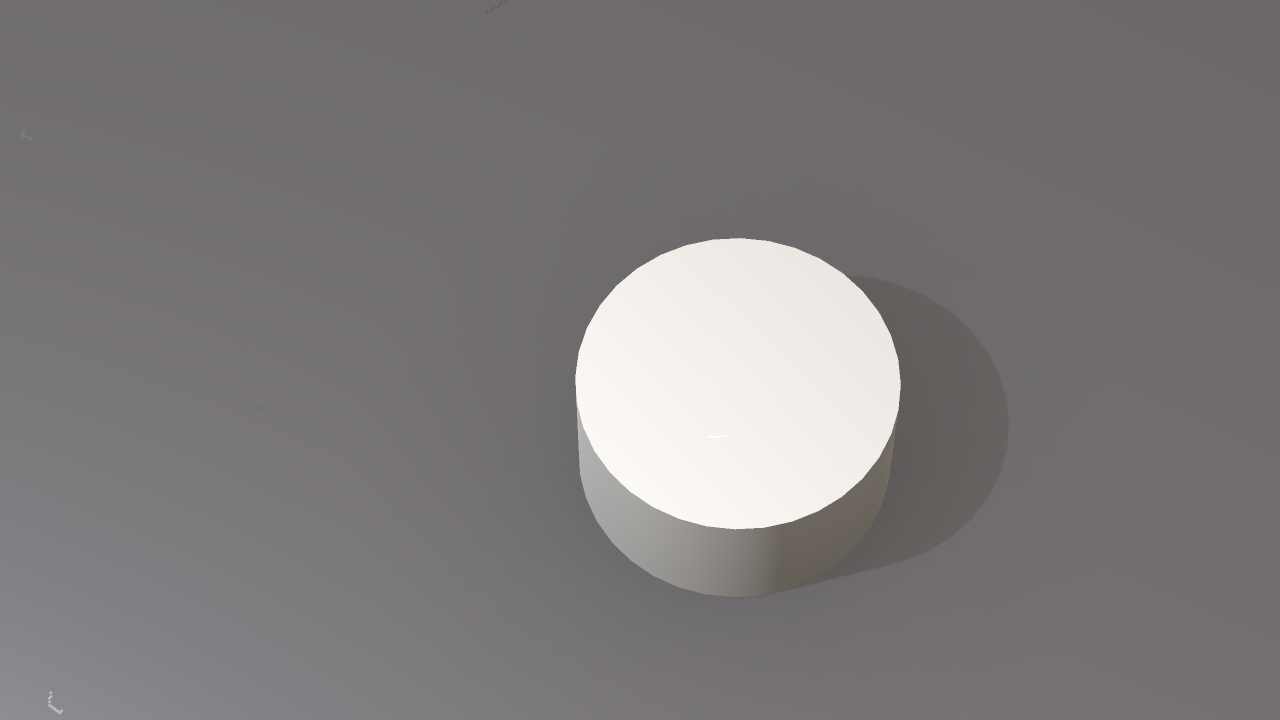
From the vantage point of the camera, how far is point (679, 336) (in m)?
0.57

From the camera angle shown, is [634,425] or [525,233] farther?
[525,233]

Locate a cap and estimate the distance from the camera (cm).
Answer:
(736, 416), 56.8 cm

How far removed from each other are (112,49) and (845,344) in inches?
5.90

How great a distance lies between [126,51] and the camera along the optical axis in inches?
24.87

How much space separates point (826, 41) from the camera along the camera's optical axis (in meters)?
0.63

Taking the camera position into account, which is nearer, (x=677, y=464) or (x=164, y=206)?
(x=677, y=464)

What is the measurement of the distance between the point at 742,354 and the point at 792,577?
0.04m

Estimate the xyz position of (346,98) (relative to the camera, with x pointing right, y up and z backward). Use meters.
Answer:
(-0.052, 0.046, -0.627)

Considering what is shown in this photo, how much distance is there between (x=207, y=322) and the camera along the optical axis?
0.61 metres

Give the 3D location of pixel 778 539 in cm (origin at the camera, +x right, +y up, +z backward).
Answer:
(2.2, -2.9, -56.4)

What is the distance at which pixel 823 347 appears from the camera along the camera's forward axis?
57.3 centimetres

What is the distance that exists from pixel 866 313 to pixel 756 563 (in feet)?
0.15

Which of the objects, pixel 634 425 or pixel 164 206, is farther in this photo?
pixel 164 206

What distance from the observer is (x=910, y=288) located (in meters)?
0.61

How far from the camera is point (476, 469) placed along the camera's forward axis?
1.949ft

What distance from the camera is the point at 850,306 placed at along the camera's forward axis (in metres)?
0.58

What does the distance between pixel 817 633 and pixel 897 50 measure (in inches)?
4.47
